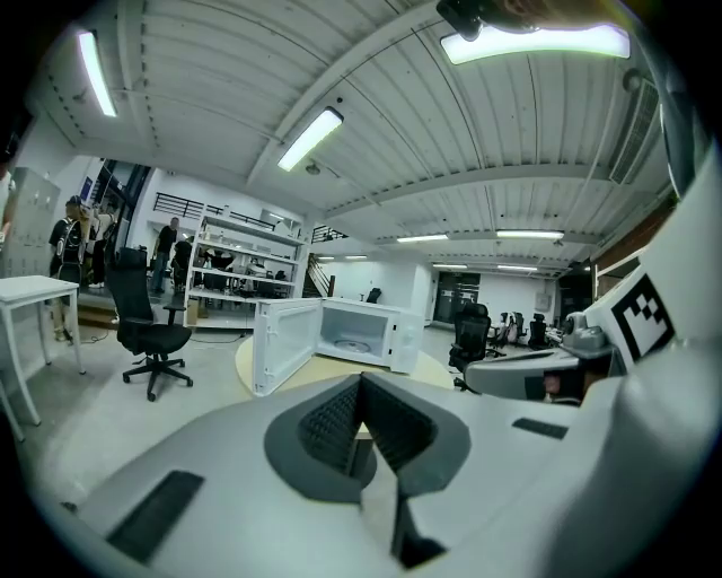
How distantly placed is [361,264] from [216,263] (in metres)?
4.025

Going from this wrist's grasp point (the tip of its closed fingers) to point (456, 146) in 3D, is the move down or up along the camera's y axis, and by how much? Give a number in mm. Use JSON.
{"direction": "up", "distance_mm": 1727}

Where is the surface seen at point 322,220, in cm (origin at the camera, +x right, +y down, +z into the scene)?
(-89.7, -162.2, 390.4)

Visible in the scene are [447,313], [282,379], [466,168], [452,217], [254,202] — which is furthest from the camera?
[447,313]

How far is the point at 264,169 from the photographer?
235.5 cm

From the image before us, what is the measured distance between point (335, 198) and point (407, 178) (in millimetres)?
1545

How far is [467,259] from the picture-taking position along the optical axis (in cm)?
452.6

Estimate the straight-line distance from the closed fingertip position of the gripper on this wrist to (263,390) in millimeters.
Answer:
403

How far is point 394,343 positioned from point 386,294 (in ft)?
14.827

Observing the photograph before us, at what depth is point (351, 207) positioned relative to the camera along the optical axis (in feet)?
11.046

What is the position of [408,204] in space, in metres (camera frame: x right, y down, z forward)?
(0.955, -1.602, 3.030)

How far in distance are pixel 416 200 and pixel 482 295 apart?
3514 mm

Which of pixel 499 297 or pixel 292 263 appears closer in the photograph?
pixel 292 263

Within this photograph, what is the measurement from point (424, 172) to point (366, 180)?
3.143ft

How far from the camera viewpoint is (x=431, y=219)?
11.249 feet

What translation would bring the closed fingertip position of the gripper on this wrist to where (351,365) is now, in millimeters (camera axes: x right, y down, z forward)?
(-42, 274, 573)

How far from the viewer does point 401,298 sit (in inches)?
194.01

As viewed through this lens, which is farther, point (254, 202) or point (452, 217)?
point (254, 202)

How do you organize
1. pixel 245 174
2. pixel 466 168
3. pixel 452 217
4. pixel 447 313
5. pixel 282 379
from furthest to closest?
1. pixel 447 313
2. pixel 452 217
3. pixel 245 174
4. pixel 466 168
5. pixel 282 379

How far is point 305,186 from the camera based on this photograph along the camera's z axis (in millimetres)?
2898

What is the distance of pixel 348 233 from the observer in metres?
4.449

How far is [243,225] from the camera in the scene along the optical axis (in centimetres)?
237.5

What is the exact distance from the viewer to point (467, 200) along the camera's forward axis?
2.451m

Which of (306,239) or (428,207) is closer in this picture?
(428,207)

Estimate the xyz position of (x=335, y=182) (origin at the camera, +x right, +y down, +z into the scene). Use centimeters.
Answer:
(-41.4, -184.8, 269.0)

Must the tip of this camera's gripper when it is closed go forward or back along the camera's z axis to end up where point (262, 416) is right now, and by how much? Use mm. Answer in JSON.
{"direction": "back", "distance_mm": 57}

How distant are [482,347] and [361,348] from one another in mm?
1914
